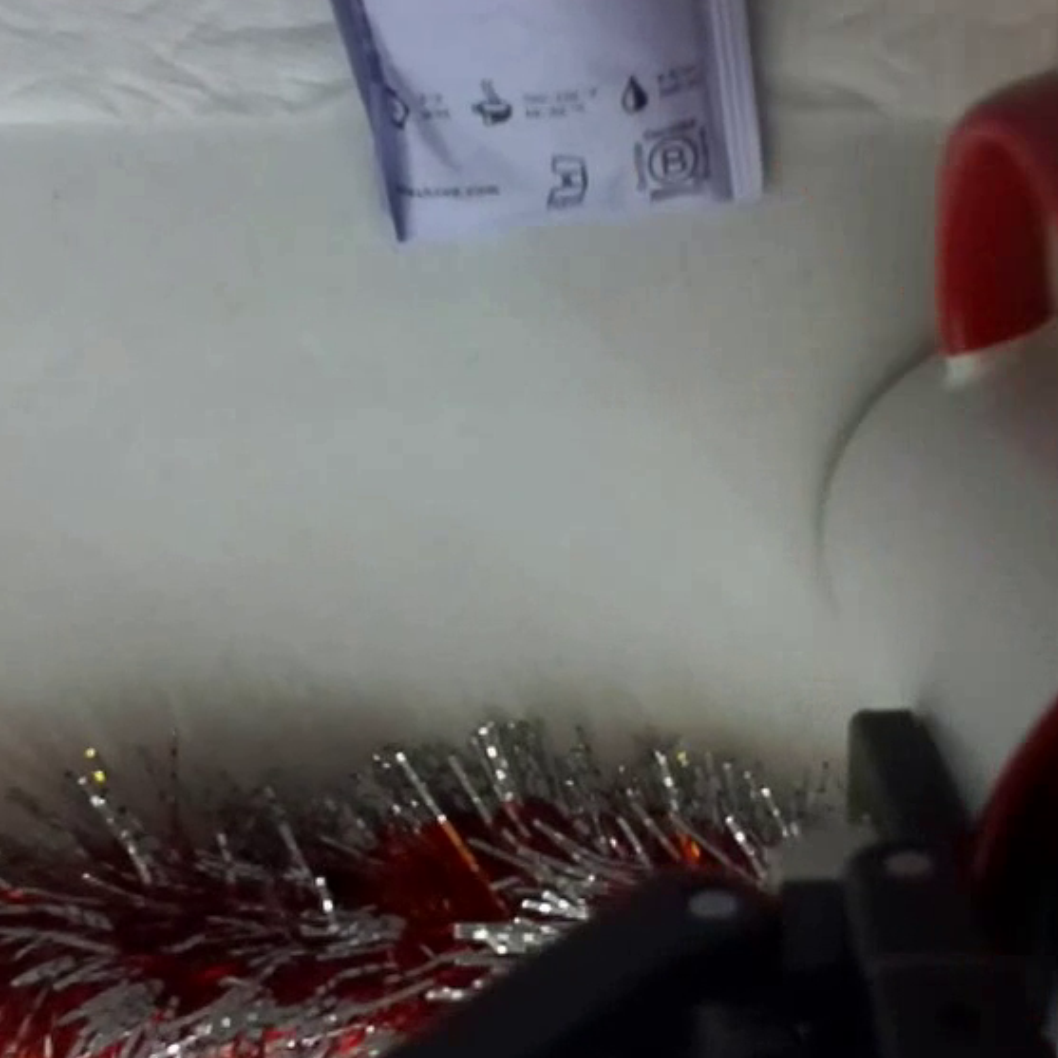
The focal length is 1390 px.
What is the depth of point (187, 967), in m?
0.251
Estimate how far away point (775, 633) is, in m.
0.263
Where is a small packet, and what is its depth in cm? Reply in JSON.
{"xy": [551, 63], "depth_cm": 19.9}
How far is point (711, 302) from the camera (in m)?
0.232
